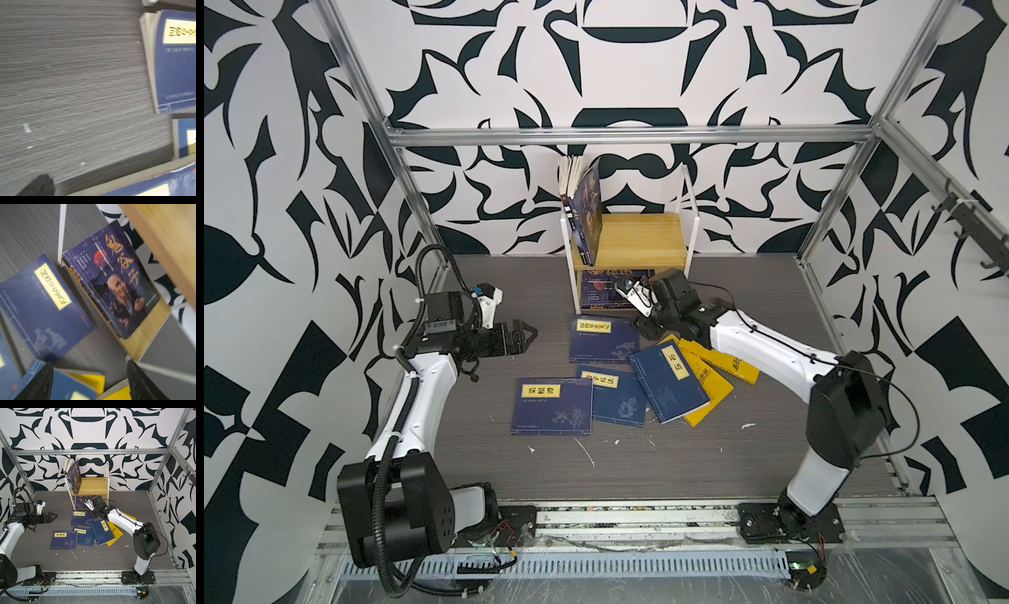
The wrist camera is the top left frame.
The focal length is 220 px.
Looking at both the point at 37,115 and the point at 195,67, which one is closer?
the point at 37,115

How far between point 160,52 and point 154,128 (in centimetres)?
9.4

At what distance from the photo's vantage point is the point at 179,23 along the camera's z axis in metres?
0.271

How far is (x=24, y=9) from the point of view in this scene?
26.3 centimetres

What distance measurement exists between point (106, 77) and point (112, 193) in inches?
4.69

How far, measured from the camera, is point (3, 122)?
0.247 meters

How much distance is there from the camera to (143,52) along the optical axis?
0.954 ft

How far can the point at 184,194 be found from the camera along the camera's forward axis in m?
0.255

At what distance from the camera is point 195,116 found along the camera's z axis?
29.9 cm

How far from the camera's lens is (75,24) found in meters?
0.274

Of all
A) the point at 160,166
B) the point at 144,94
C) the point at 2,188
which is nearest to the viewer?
the point at 2,188

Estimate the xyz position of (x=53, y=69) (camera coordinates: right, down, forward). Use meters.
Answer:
(-0.046, -0.031, 0.263)

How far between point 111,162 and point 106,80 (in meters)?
0.091

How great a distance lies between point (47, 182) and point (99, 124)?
159 mm

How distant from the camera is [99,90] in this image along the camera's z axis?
27.2 cm

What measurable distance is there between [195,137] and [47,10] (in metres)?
0.243

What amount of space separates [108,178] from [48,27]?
0.579 feet

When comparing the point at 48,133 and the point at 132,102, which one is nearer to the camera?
the point at 48,133

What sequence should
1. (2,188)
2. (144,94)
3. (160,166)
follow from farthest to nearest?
(144,94)
(160,166)
(2,188)

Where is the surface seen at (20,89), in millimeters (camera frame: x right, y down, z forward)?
(-76, -10, 253)

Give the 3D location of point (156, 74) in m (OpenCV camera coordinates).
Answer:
(0.078, -0.029, 0.275)

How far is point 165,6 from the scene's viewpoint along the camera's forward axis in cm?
30.9
